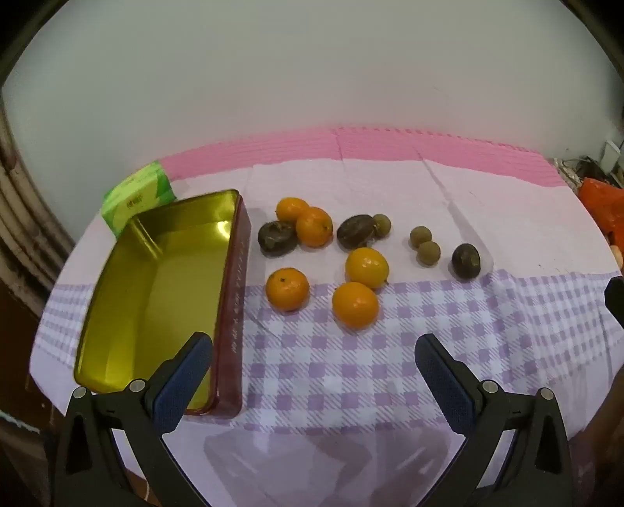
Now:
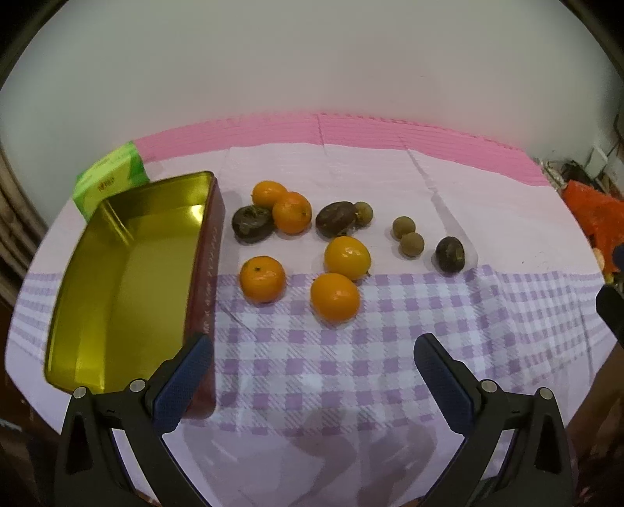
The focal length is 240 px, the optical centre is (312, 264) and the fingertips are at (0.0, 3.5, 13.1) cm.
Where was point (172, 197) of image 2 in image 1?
[199, 214]
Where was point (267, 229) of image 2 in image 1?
[291, 242]
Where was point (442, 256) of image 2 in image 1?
[457, 263]
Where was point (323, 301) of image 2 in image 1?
[343, 308]
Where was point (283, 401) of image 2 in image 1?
[306, 402]
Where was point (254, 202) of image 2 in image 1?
[278, 218]
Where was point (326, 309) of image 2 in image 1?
[346, 316]
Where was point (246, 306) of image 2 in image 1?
[272, 314]
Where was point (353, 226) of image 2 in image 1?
[373, 237]
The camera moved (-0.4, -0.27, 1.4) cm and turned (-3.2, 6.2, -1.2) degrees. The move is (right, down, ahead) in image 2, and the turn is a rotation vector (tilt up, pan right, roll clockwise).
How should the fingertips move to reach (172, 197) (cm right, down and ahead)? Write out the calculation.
Same point in image 1: (199, 214)
Lens distortion: too large to triangulate
Estimated depth ≈ 24.3 cm
Right of the camera ≈ -16.6 cm
Down from the camera ≈ -7.9 cm
Offset = (right, down, depth) − fingertips = (-16.6, -7.9, 24.3) − (0.0, 3.5, 13.1) = (-16.6, -11.4, 11.2) cm
Is that point where the fingertips would close? no
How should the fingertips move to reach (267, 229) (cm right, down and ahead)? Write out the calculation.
Same point in image 1: (291, 242)
Lens distortion: small
Without the rotation = (291, 242) rotated by (3.2, -6.2, 1.2) degrees = (265, 227)
Parallax in x = 265 − 267 = -2 px, too small to triangulate
Estimated depth ≈ 22.8 cm
Right of the camera = (x − centre x) × depth / focal length = (267 − 312) × 22.8 / 240 = -4.3 cm
Down from the camera = (y − centre y) × depth / focal length = (229 − 264) × 22.8 / 240 = -3.3 cm
Offset = (right, down, depth) − fingertips = (-4.3, -3.3, 22.8) − (0.0, 3.5, 13.1) = (-4.3, -6.8, 9.7) cm
Is that point where the fingertips would close? no
